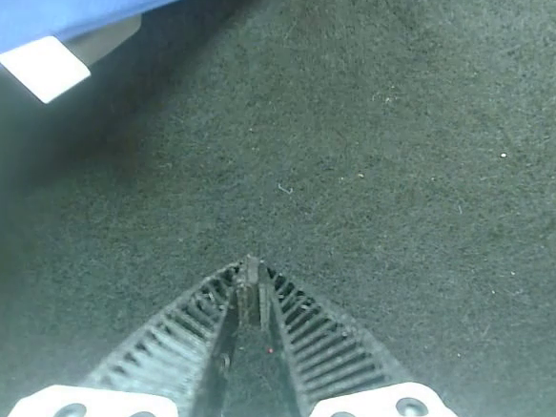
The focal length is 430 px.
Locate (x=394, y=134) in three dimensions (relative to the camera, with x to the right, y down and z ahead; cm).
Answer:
(4.2, -2.7, 15.8)

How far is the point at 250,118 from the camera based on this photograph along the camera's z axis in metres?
0.159

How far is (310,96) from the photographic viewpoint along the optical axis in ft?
0.520

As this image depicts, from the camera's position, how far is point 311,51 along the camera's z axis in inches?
6.28

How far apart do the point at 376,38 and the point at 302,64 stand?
0.028m

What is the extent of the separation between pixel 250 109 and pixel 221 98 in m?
0.011

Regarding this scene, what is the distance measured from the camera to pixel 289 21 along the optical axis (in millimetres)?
160

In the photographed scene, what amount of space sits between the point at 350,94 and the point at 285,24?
1.40 inches

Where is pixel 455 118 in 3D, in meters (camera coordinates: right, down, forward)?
(0.064, -0.032, 0.157)

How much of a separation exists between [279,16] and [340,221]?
0.260 ft

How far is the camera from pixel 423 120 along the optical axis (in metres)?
0.158

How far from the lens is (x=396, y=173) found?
15.7 cm

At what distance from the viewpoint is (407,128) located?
0.158 m

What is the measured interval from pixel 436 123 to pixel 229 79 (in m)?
0.077

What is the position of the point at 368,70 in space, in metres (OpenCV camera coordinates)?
(0.033, -0.051, 0.159)

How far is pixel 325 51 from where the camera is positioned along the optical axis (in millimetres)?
159

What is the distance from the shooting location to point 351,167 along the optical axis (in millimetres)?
158

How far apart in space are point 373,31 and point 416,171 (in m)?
0.054
